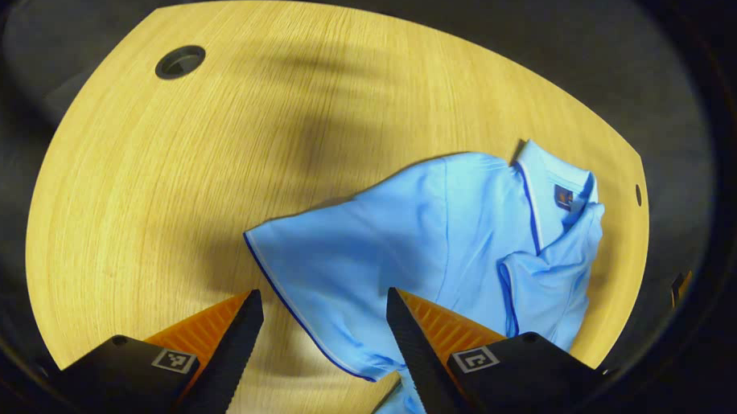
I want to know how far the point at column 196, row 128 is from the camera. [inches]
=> 6.5 in
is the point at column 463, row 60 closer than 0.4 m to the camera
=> yes
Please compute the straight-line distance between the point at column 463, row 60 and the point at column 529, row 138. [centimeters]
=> 12.6 cm
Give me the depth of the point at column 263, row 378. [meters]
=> 0.140 m
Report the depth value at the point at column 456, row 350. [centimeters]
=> 8.4 cm
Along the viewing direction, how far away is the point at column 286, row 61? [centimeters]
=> 19.3 cm
